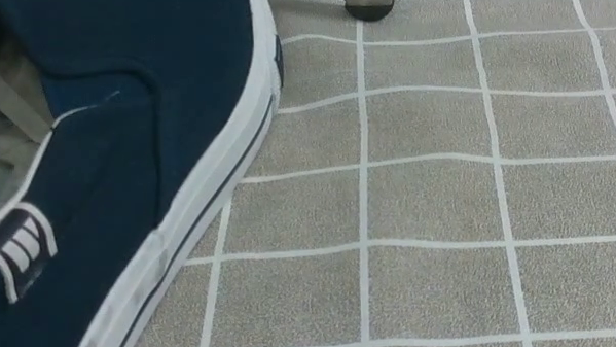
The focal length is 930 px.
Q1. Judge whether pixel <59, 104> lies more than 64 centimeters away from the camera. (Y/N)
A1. N

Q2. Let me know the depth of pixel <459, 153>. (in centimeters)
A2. Roughly 34 centimeters

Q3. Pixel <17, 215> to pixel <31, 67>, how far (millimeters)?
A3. Roughly 80 millimeters

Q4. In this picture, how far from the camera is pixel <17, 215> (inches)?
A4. Roughly 9 inches

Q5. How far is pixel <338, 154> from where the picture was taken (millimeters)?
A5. Roughly 351 millimeters

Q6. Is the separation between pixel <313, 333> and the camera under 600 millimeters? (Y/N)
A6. Y

